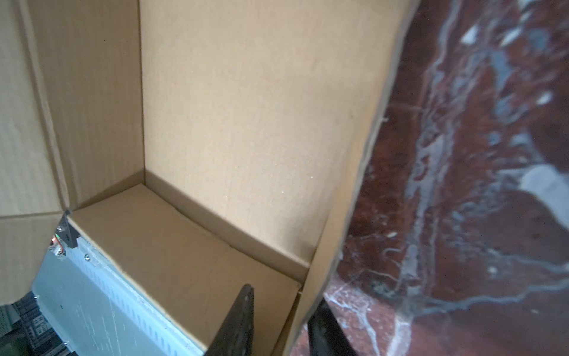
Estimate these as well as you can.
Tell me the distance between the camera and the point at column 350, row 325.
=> 0.114 m
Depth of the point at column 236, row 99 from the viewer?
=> 0.107 m
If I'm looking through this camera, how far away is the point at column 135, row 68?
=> 0.130 m
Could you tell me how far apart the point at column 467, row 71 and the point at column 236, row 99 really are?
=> 0.094 m
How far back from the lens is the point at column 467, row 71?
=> 0.067 m
